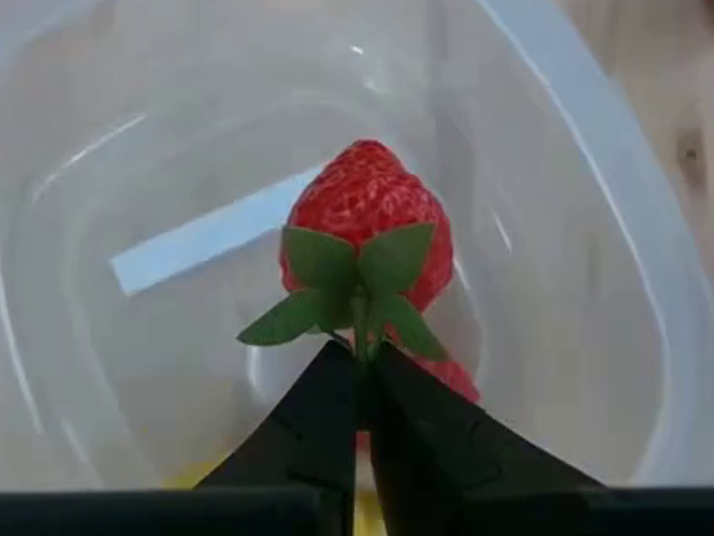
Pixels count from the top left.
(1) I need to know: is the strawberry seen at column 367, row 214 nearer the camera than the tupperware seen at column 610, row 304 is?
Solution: Yes.
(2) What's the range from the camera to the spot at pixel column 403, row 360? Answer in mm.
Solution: 96 millimeters or so.
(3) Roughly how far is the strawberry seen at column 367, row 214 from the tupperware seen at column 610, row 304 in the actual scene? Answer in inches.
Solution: It comes to 3.5 inches.
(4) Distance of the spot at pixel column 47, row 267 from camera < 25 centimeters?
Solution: Yes.
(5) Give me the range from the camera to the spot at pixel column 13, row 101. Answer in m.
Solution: About 0.169 meters from the camera.
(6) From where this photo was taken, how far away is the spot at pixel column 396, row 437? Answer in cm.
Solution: The spot at pixel column 396, row 437 sits about 8.2 centimeters away.
